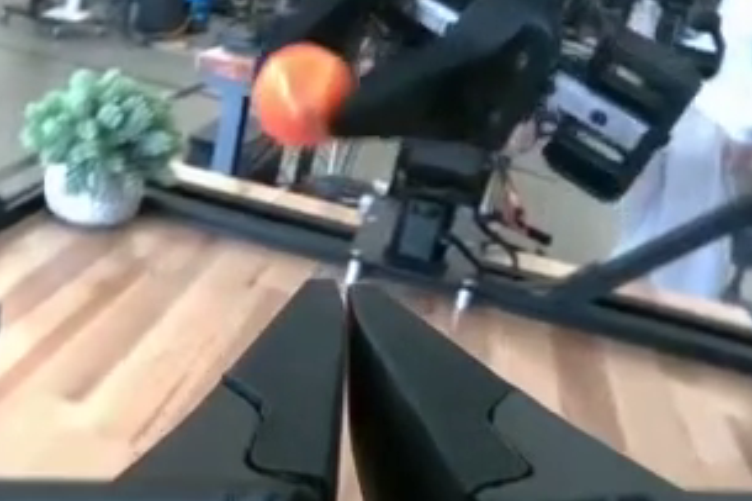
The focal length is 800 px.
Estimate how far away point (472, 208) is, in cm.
79.2
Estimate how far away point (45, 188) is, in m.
0.76
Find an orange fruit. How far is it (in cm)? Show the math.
Location: (302, 85)
Edge pixels: (277, 139), (320, 47)
Apparent span = sqrt((320 - 277)^2 + (139 - 47)^2) = 102 px
Real span ≈ 3.1 cm
Depth = focal length * real span / apparent span = 800 * 3.1 / 102 = 24.3 cm
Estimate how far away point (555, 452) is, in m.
0.06
